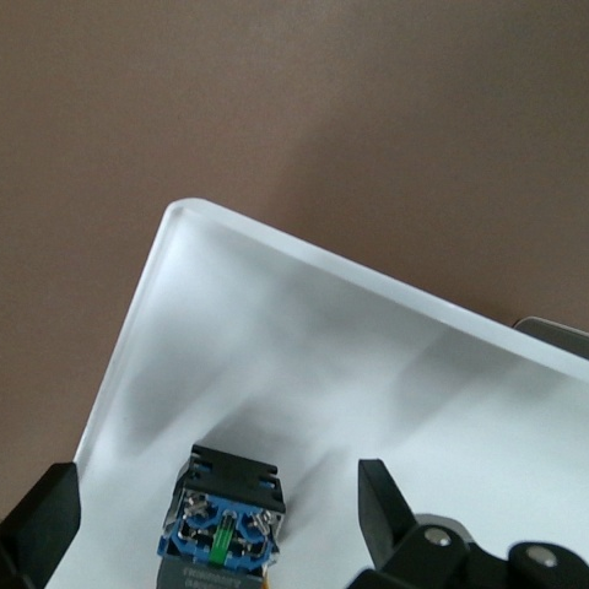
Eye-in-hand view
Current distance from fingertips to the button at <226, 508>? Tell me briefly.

Straight-line range from the fingertips to the button at <226, 508>: 1.3 centimeters.

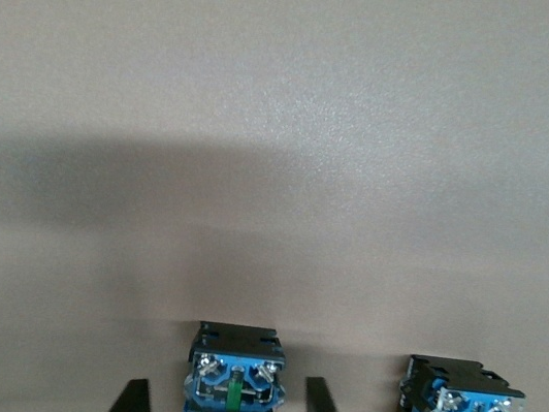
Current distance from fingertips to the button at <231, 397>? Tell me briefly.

Straight-line range from the fingertips to the button at <231, 397>: 2.5 centimeters.

